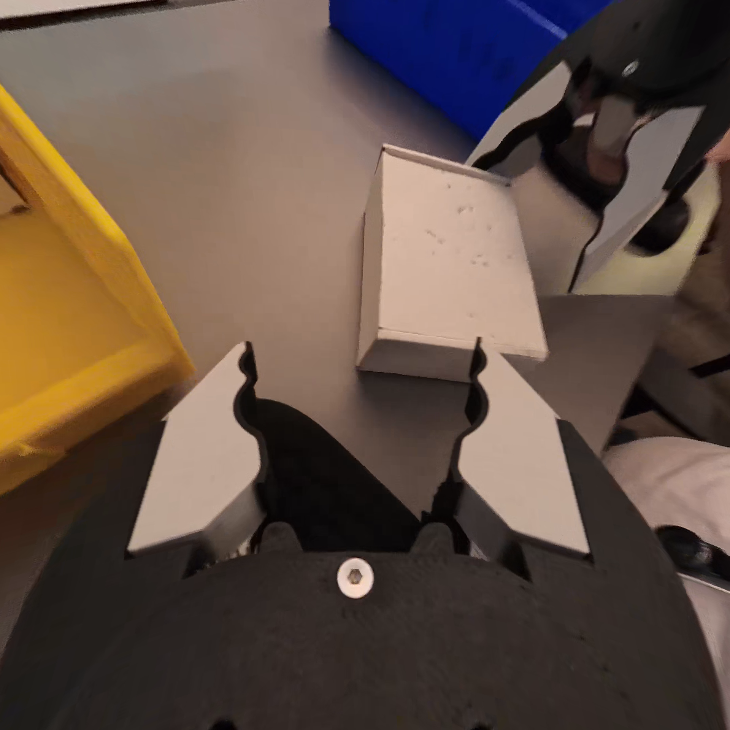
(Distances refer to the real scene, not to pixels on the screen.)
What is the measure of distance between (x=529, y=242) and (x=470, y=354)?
199 millimetres

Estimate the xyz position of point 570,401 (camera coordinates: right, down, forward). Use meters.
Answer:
(0.161, 0.029, 0.240)

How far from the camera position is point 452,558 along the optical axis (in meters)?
0.052

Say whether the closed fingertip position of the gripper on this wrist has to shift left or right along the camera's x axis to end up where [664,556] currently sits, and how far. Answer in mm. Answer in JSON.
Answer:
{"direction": "right", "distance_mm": 56}

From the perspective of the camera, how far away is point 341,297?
9.01 inches

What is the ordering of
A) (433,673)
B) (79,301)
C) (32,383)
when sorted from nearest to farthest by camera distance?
(433,673)
(32,383)
(79,301)

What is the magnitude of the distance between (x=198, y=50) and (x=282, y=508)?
426mm

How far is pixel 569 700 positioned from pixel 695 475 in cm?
33.3

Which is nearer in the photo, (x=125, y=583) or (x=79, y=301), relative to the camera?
(x=125, y=583)

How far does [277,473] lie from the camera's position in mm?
157

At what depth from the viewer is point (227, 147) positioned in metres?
0.260

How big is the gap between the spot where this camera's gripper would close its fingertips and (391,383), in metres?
0.068

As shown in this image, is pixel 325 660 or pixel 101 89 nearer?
pixel 325 660

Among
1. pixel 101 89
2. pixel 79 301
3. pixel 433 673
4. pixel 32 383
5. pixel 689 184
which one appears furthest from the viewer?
pixel 101 89

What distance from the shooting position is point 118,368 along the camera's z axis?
129 millimetres

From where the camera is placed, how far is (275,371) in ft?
0.643

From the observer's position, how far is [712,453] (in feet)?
0.902

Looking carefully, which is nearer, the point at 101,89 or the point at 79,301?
the point at 79,301

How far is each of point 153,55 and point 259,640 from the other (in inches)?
17.40

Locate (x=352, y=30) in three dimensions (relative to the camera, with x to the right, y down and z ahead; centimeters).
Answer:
(-1.4, -39.0, 35.7)

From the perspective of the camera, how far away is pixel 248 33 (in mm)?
330

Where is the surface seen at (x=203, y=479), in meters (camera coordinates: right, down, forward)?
(-0.037, 0.026, 0.071)

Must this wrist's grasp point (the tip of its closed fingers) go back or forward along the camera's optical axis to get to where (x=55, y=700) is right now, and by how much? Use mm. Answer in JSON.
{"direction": "back", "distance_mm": 111}

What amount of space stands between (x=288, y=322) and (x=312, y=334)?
0.018m

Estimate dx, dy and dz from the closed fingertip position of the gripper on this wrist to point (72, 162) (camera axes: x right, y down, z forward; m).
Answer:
(-0.210, -0.132, 0.068)

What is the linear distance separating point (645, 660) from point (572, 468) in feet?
0.113

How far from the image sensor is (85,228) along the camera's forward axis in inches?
4.71
